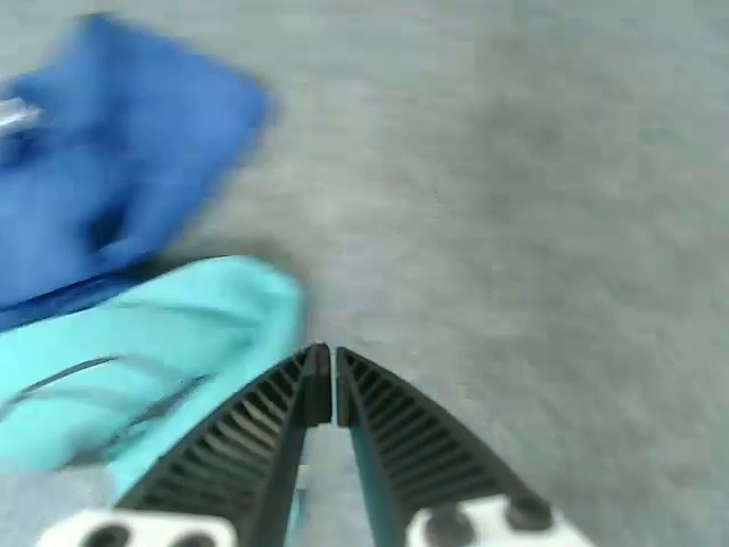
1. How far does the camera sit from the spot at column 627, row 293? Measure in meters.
0.271 meters.
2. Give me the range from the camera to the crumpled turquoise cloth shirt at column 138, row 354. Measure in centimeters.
23.8 centimeters.
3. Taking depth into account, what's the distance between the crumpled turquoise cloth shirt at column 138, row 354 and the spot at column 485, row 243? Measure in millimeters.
183 millimeters.
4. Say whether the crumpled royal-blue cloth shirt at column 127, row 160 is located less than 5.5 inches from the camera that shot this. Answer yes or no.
No.
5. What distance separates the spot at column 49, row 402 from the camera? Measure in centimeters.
22.8 centimeters.
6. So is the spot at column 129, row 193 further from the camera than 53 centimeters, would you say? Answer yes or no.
No.
